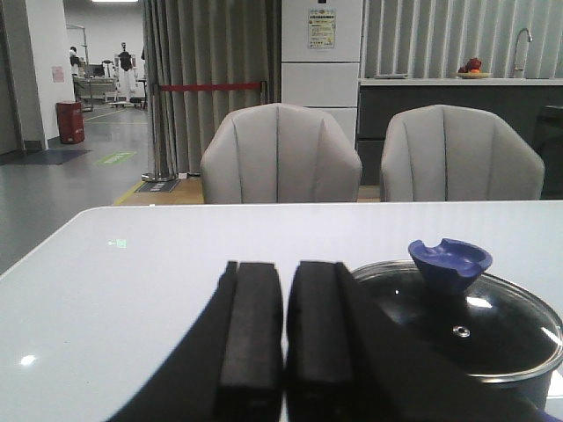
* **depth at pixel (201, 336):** 8.0 cm.
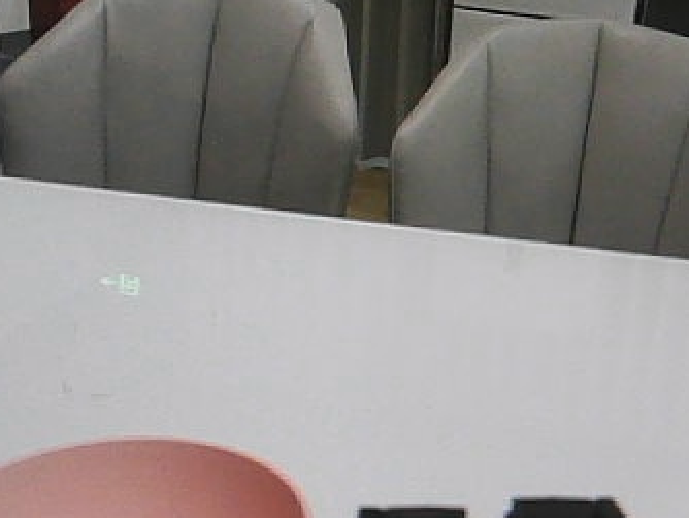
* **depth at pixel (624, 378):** 63.8 cm.
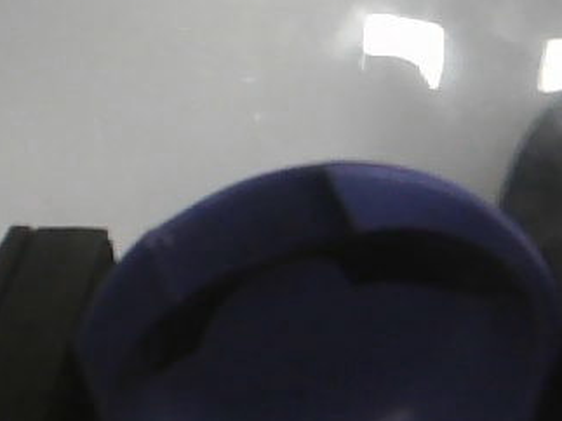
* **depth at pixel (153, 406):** 9.5 cm.
